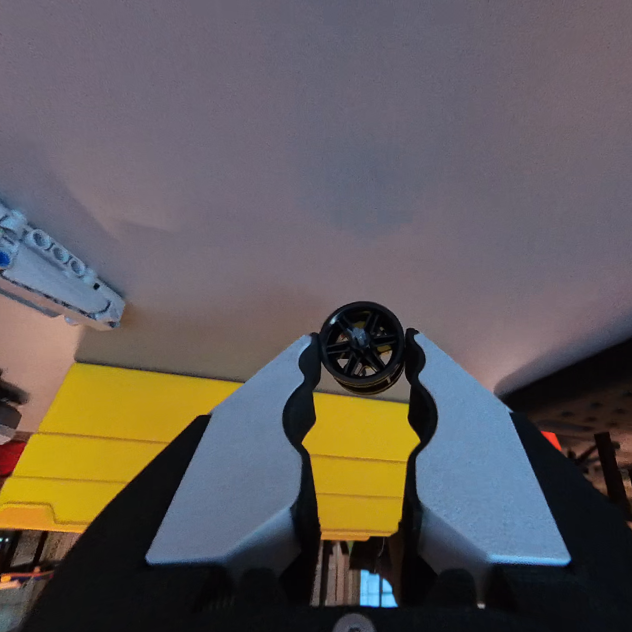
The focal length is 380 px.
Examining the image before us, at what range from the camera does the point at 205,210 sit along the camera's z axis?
0.151 meters

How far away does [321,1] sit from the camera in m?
0.096

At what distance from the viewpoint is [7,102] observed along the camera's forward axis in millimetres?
128

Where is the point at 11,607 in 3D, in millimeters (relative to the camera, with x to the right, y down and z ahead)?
(-3901, 3816, 4991)

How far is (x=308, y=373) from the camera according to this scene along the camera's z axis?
11.6 centimetres

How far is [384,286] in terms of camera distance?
0.177 metres

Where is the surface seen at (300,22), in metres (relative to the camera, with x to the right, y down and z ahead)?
(-0.002, -0.066, 0.100)

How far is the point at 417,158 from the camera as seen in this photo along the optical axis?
0.124 meters

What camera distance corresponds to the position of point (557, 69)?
0.098m

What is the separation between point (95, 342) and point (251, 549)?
8.87 inches

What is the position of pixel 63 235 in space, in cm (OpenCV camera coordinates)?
(-9.7, -2.8, 17.2)

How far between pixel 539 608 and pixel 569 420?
257 mm

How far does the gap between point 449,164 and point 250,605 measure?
12.5 cm

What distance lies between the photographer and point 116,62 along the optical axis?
0.114m

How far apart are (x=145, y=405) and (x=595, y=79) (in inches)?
10.79

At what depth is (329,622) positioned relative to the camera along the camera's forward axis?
0.151ft

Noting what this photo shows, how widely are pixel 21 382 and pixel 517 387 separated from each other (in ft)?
1.223
